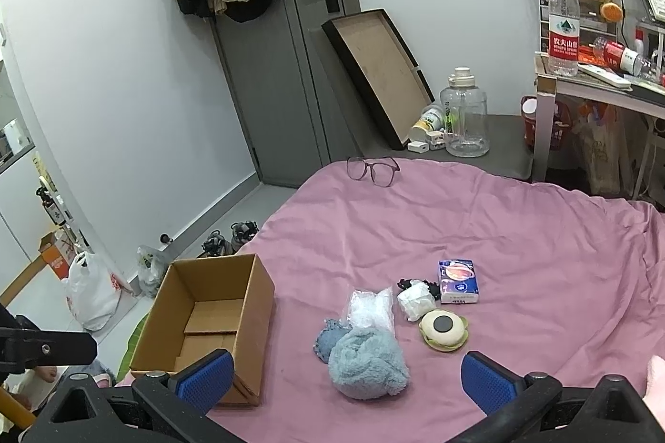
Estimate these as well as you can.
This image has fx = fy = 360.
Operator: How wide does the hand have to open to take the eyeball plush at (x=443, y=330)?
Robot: 6.2 centimeters.
